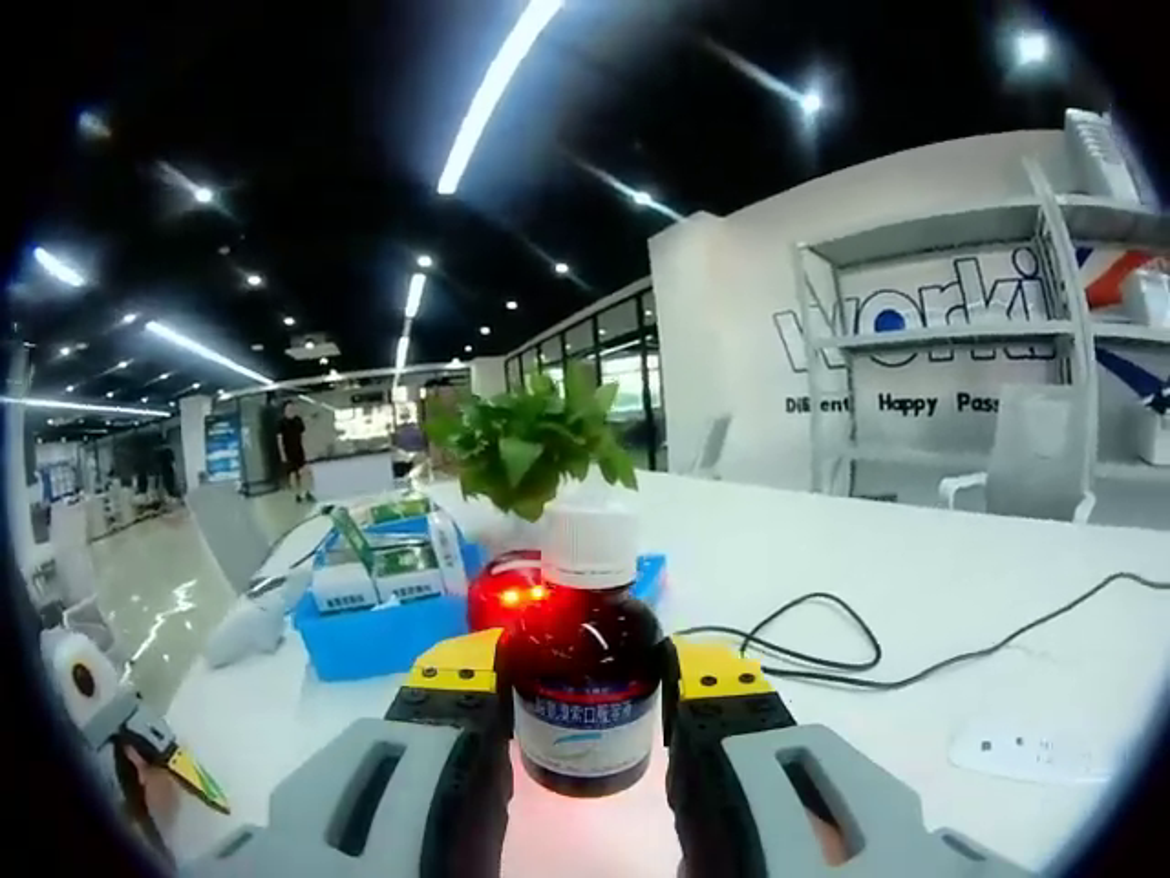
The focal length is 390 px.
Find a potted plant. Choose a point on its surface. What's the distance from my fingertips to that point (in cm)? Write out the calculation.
Where the fingertips would meet: pixel (632, 609), depth ≈ 12.8 cm
Potted plant: pixel (534, 438), depth ≈ 60.8 cm
Ahead = object depth - fingertip depth = 60.8 - 12.8 = 48.0 cm
Right of the fingertips ≈ -11.6 cm
Down from the fingertips ≈ -7.6 cm
Straight-line distance = √(ahead² + right² + down²) = √(48.0² + (-11.6)² + (-7.6)²) = 50.0 cm
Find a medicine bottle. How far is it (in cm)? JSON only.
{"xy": [582, 672], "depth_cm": 8.4}
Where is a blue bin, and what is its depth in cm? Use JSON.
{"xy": [359, 644], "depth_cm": 28.3}
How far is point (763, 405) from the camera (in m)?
2.680
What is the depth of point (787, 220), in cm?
218.3
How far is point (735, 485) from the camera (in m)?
0.993
